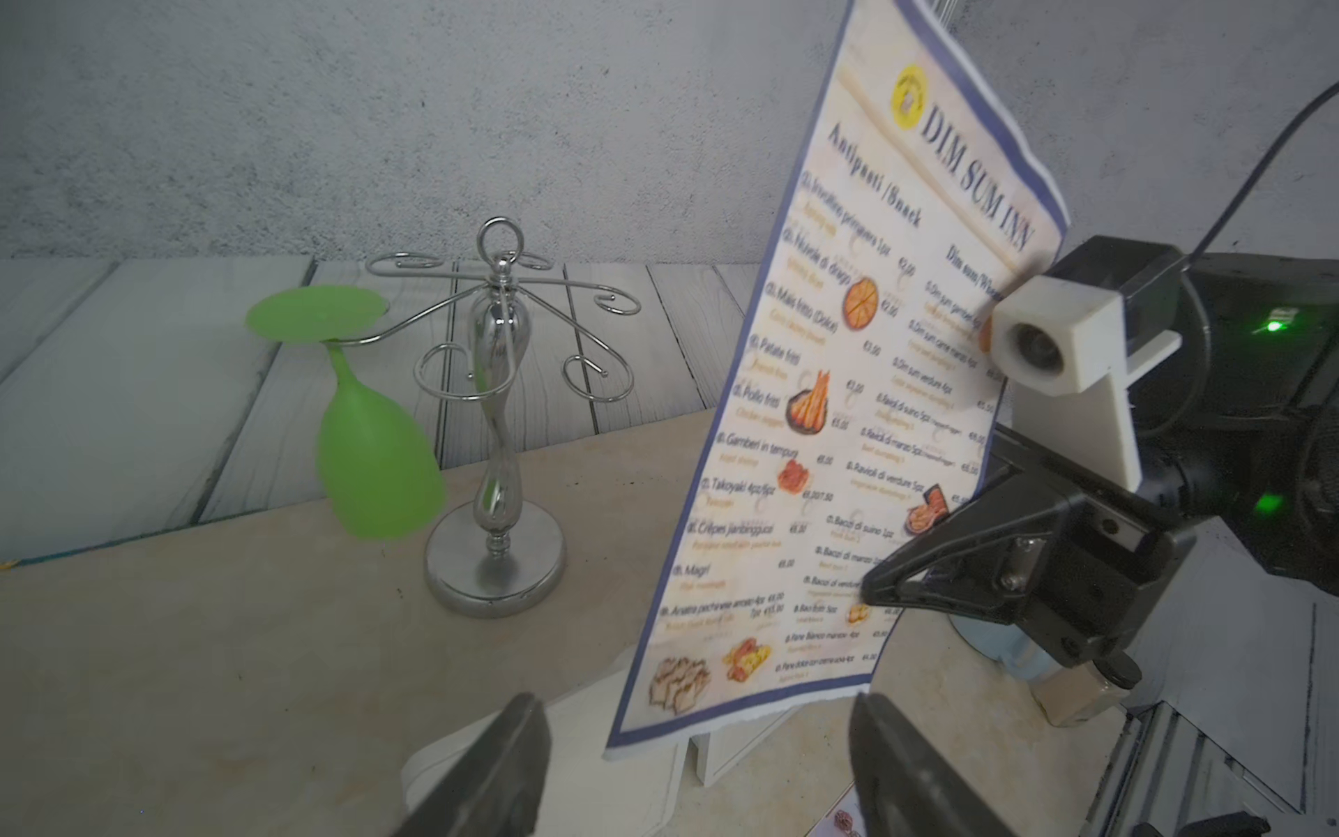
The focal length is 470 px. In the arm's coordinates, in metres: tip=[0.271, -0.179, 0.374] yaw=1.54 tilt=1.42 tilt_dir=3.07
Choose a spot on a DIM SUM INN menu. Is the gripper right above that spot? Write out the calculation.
DIM SUM INN menu: at (923, 210)
Going straight down, the gripper lands: below the image
Gap right in the image ≈ 0.051 m
Gap up in the image ≈ 0.100 m
Image right, in the arm's axes = (cos(yaw), sin(yaw)) = (cos(1.54), sin(1.54)) = (0.031, 1.000)
Image up, in the arm's axes = (-sin(yaw), cos(yaw)) = (-1.000, 0.031)
Move = gap right · image right + gap up · image up = 0.051 · (0.031, 1.000) + 0.100 · (-1.000, 0.031) = (-0.098, 0.054) m
Goal = tip + move = (0.271, -0.179) + (-0.098, 0.054) = (0.173, -0.125) m
Distance to move = √((-0.098)² + 0.054²) = 0.112 m
Lined up (within 0.02 m)? 0.112 ≥ 0.02, so no
